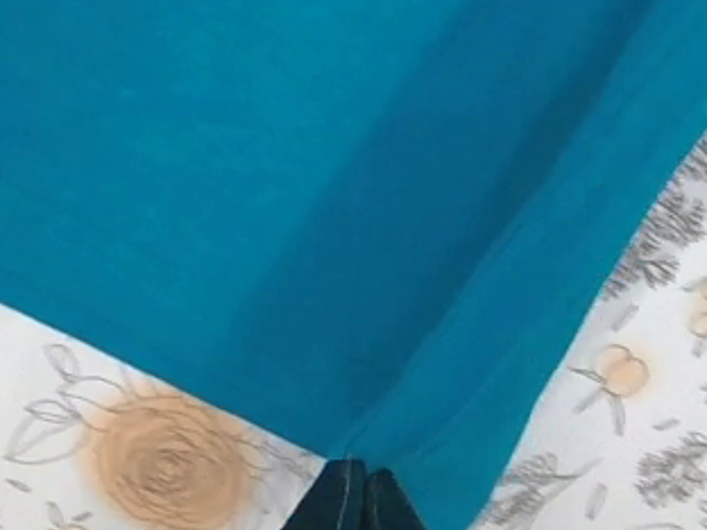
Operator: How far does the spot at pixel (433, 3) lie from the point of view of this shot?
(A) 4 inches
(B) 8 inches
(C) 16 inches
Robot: B
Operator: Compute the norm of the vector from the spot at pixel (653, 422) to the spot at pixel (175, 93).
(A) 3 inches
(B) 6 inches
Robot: B
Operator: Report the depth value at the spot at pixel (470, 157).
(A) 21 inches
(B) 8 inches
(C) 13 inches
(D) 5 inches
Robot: B
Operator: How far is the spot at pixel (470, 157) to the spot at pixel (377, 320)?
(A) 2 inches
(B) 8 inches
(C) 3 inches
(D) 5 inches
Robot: A
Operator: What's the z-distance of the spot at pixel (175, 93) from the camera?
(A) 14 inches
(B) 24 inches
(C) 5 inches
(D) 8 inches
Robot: D
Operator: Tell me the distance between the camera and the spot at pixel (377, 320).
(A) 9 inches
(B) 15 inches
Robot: A
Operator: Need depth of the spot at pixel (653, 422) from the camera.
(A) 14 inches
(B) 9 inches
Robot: B
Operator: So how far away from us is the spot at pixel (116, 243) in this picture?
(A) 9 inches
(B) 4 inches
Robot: A
